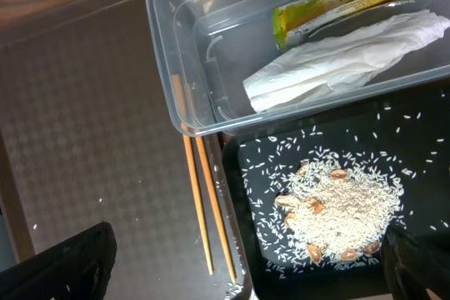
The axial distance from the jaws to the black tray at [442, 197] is seventeen centimetres.
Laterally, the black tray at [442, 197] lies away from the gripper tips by twenty-one centimetres right.
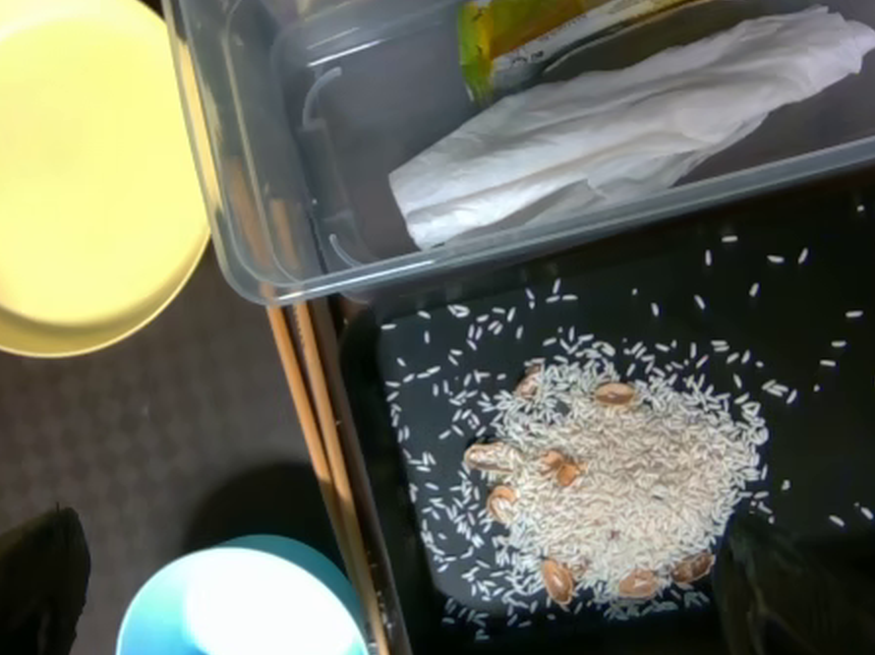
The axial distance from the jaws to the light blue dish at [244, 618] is seventeen centimetres.
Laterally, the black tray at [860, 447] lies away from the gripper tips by twenty-one centimetres right.
